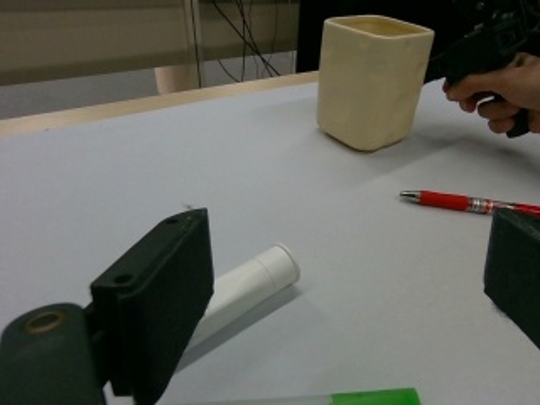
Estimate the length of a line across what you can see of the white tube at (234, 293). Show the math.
Physical span: about 2.3 cm
Edges: (222, 275), (245, 310)
Span in the image = sqrt((245 - 222)^2 + (310 - 275)^2) = 42 px
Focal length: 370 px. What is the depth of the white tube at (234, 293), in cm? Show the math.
Depth = focal length * physical span / span in the image = 370 * 2.3 / 42 = 20.3 cm
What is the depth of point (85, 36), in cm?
135.4
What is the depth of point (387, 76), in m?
0.327
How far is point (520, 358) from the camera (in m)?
0.198
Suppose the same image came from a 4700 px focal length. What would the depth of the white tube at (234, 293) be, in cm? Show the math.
Depth = focal length * physical span / span in the image = 4700 * 2.3 / 42 = 257.4 cm
